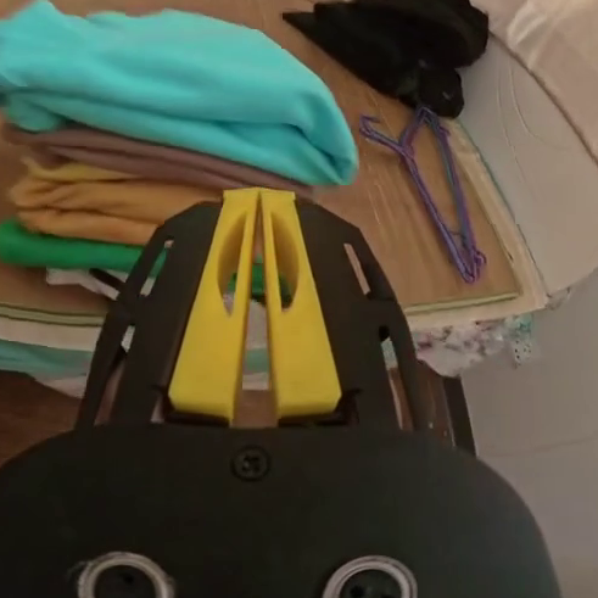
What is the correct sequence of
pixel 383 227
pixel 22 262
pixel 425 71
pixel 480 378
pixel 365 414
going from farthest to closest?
pixel 480 378 → pixel 425 71 → pixel 383 227 → pixel 22 262 → pixel 365 414

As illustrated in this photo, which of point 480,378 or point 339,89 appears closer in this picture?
point 339,89

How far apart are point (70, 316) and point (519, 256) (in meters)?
0.867

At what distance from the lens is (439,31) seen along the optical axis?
60.5 centimetres

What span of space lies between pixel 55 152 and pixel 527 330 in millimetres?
1180

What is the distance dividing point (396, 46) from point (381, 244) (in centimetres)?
53.1

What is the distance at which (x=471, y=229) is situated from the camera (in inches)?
25.39

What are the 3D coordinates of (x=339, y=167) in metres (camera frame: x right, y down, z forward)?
(0.036, -0.109, 0.275)

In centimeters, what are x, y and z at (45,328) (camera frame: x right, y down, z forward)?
(-26.8, 4.9, 31.1)

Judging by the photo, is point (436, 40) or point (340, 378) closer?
point (340, 378)

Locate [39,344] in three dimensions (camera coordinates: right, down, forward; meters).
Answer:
(-0.272, 0.067, 0.305)

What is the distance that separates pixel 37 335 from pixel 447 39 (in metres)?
0.971

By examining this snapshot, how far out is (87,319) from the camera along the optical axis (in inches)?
13.10

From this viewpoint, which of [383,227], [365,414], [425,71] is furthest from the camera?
[425,71]

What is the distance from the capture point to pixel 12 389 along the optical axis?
672 mm

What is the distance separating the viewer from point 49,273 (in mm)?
308

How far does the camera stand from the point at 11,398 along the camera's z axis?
0.665 metres

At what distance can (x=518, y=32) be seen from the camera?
0.609 m

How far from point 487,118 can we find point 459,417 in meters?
1.026

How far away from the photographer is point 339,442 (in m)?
0.058

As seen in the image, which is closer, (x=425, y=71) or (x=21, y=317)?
(x=21, y=317)

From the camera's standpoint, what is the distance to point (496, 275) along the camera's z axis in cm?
65.4

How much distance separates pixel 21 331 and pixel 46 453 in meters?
0.355
